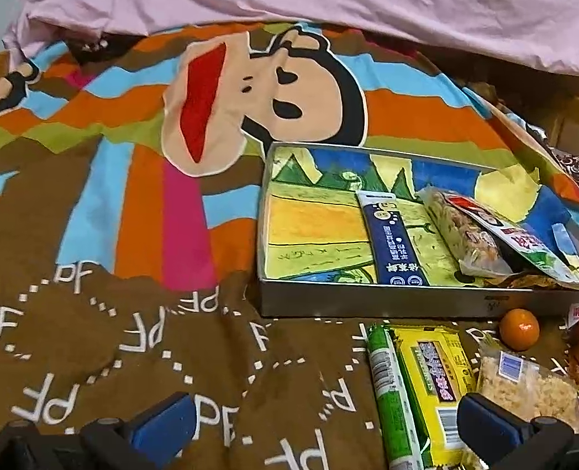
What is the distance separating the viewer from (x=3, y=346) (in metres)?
0.178

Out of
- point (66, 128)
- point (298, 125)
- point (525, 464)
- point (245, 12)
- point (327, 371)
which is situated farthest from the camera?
point (245, 12)

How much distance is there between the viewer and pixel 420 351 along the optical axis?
247 millimetres

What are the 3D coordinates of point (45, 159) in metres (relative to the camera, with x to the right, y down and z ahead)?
(-0.231, -0.079, 0.337)

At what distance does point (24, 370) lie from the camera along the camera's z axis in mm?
172

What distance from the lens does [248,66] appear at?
56.2cm

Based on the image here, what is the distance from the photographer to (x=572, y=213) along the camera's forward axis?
0.463 m

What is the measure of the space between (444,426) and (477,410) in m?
0.108

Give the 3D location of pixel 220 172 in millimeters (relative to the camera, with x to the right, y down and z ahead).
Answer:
(-74, -68, 432)

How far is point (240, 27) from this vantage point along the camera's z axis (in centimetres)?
63.4

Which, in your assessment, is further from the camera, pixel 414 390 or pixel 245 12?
pixel 245 12

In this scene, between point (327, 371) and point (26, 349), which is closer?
point (26, 349)

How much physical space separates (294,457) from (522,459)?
0.106 m

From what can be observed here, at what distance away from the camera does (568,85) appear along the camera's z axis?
687 millimetres

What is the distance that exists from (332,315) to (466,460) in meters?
0.146

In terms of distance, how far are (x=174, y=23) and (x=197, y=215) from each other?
0.506m

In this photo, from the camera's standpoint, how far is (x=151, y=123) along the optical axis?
0.430m
